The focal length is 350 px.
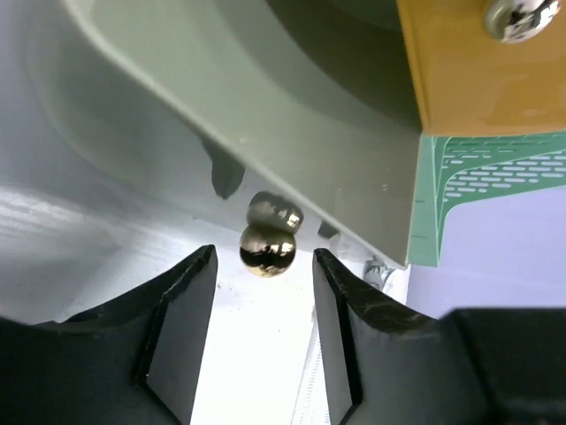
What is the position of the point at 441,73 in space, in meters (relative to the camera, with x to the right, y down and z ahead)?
(0.077, -0.066, 0.160)

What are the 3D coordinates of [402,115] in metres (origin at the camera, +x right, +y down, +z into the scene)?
(0.080, -0.063, 0.219)

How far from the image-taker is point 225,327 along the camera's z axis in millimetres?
213

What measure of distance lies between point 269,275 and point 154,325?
0.193ft

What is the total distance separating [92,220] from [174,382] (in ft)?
0.239

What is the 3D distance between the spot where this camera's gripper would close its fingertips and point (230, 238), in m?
0.065

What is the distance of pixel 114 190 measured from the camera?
14.1 centimetres

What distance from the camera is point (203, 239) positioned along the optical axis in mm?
190

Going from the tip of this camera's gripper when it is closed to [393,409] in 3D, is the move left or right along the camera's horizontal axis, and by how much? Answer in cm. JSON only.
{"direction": "right", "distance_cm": 2.5}

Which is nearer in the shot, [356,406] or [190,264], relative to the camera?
[356,406]

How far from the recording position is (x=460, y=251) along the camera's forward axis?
2.962 ft

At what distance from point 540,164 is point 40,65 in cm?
65.4

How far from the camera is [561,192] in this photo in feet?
2.782

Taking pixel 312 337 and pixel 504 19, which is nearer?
pixel 504 19

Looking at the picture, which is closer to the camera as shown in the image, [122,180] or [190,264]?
[190,264]

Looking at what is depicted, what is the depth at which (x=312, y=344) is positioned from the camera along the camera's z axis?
1.094ft

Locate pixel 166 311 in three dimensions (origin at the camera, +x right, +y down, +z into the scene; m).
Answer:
(-0.028, 0.024, 0.087)

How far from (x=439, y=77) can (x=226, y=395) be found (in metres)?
0.218

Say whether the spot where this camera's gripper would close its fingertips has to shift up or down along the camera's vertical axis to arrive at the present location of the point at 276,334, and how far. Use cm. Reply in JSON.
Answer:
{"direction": "down", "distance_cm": 7.6}

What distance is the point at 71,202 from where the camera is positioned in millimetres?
126

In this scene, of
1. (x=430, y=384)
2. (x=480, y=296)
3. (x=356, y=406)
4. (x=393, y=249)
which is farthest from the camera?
(x=480, y=296)

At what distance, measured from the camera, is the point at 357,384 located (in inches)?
2.70

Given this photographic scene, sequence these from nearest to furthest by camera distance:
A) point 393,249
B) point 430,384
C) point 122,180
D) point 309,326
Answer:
1. point 430,384
2. point 122,180
3. point 393,249
4. point 309,326

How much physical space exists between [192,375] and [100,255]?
0.200 ft

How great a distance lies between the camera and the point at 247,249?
5.12 inches

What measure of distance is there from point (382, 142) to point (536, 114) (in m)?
0.079

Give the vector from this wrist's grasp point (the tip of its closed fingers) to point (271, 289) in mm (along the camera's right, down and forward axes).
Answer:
(2, 38, 111)
